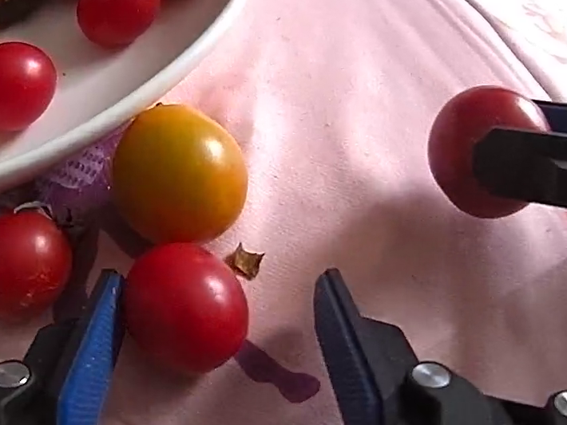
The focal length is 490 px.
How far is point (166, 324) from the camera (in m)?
0.106
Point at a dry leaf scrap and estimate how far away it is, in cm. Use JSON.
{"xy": [246, 260], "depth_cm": 14.0}
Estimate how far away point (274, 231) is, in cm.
14.7
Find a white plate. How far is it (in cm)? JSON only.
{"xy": [217, 17], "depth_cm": 14.7}
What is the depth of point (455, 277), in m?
0.137
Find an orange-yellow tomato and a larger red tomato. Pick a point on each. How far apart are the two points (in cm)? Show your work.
Orange-yellow tomato: at (176, 170), depth ≈ 12.1 cm
Larger red tomato: at (184, 305), depth ≈ 10.6 cm
Difference across the image ≈ 3.0 cm
Depth difference = 12.1 - 10.6 = 1.5 cm
Straight-line distance = √(difference across the image² + depth difference²) = √(3.0² + 1.5²) = 3.4 cm
